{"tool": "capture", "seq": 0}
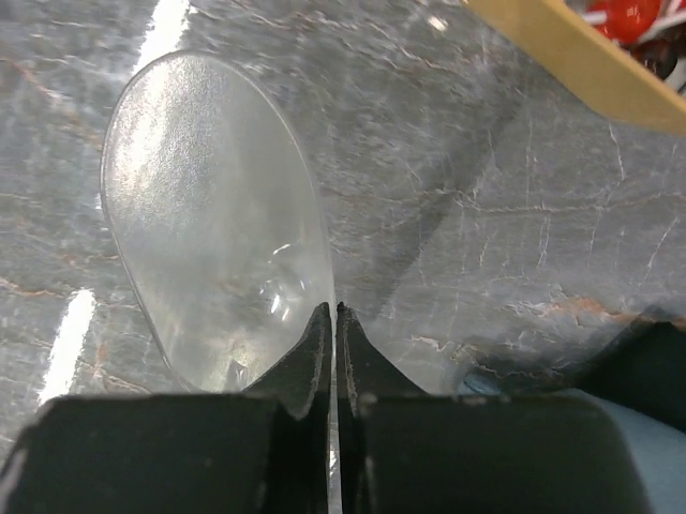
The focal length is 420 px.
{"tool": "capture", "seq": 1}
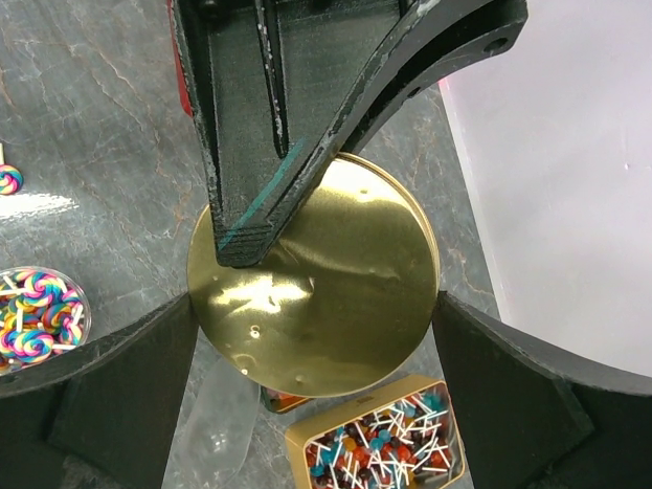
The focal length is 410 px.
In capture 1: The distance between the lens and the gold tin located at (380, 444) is 453 mm.
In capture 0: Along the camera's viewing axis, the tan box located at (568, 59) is 114 mm out.
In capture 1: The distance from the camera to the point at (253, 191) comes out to 116 mm.
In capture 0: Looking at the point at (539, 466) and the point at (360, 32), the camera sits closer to the point at (539, 466).
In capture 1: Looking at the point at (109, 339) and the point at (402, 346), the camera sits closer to the point at (109, 339).
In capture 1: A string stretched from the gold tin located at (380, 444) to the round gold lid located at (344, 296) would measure 391 mm.
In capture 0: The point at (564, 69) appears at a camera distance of 124 mm.
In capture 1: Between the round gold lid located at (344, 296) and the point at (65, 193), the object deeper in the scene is the point at (65, 193).
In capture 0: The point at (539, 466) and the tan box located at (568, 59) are 119 mm apart.
